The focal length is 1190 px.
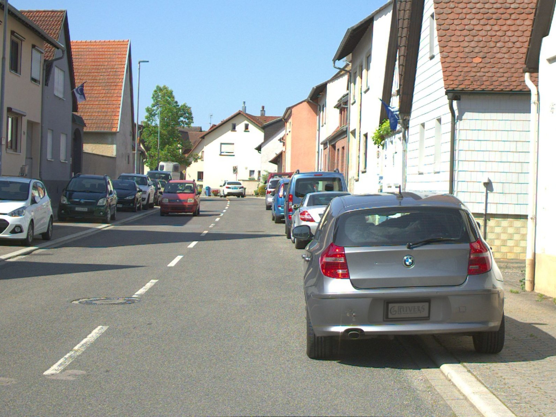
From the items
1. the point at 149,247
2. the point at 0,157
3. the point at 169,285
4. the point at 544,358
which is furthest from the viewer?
the point at 0,157

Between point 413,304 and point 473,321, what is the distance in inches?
20.0

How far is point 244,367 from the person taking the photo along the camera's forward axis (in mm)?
10129

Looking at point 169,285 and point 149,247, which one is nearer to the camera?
point 169,285

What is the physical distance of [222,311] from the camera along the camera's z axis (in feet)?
46.7

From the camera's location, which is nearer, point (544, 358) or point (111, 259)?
point (544, 358)

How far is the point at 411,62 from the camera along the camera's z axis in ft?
116

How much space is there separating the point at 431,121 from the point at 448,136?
8.56 ft

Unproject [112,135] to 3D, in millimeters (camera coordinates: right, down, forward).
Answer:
(-11017, -4818, 79529)

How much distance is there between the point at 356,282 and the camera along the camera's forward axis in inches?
383

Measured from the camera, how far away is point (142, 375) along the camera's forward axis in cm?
961

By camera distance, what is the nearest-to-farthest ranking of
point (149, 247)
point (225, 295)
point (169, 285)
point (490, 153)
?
point (225, 295), point (169, 285), point (490, 153), point (149, 247)

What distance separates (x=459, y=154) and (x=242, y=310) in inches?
433

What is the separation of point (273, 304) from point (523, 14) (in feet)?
38.6

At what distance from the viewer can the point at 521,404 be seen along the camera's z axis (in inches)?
320

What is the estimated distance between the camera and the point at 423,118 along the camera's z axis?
99.7 ft

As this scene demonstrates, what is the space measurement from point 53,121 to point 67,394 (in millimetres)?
42245

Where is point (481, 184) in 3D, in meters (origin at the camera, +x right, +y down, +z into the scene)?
(3.95, -0.46, 23.02)

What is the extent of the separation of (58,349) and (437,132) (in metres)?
17.9

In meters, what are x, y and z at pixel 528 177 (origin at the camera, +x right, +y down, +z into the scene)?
(4.82, -0.60, 22.83)

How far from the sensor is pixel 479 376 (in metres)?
9.35

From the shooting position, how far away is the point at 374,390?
356 inches

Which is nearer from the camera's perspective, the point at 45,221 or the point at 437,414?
the point at 437,414
